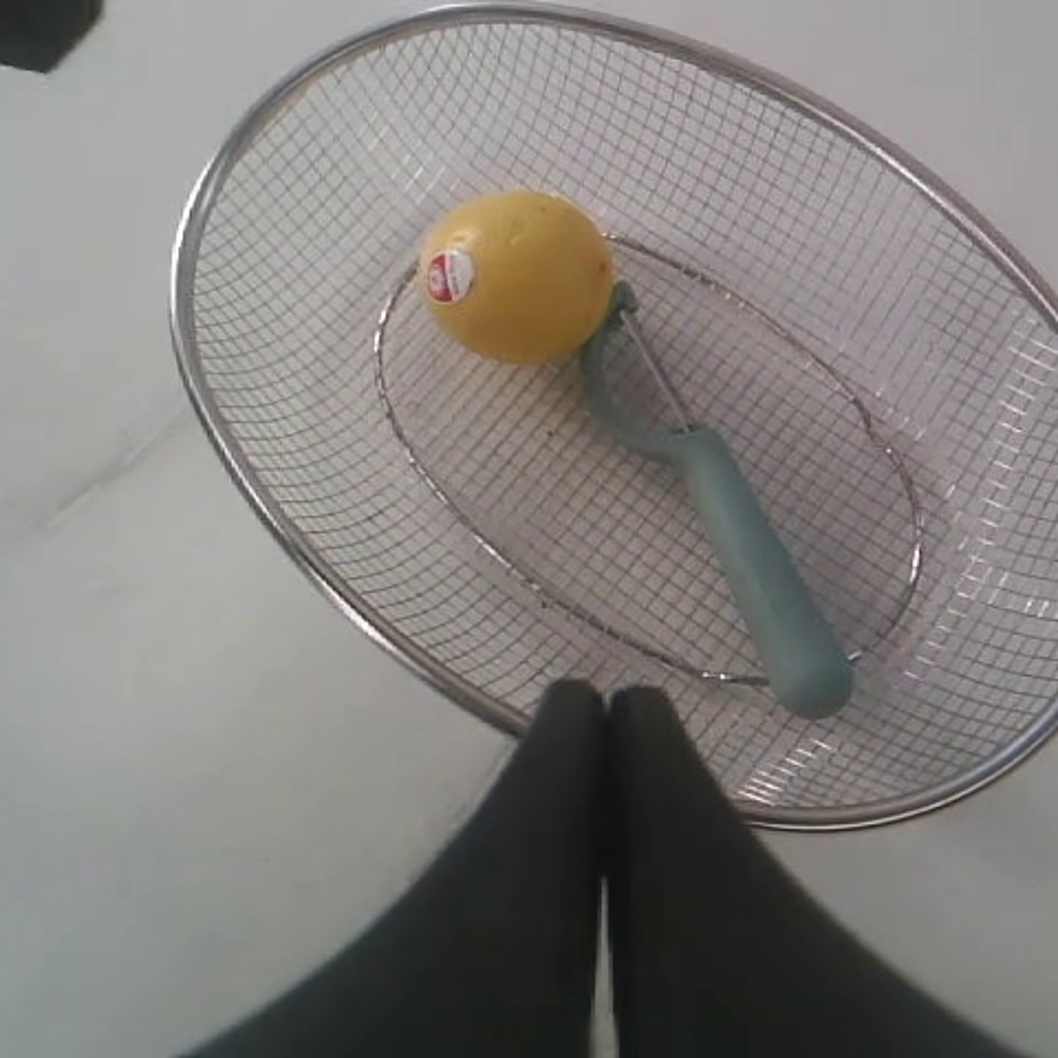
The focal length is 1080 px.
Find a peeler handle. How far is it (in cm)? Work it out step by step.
Position in the image: (801, 651)
Edges: (688, 430), (830, 714)
Size in the image = sqrt((830 - 688)^2 + (714 - 430)^2) = 318 px
Actual size ≈ 10.3 cm
Depth = focal length * actual size / size in the image = 1080 * 10.3 / 318 = 35.0 cm
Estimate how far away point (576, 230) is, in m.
0.330
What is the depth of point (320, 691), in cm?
36.1
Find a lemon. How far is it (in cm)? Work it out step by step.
Position in the image: (516, 263)
Edges: (421, 256), (609, 294)
Size in the image = sqrt((609 - 421)^2 + (294 - 256)^2) = 192 px
Actual size ≈ 5.9 cm
Depth = focal length * actual size / size in the image = 1080 * 5.9 / 192 = 33.2 cm
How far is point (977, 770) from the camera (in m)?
0.278
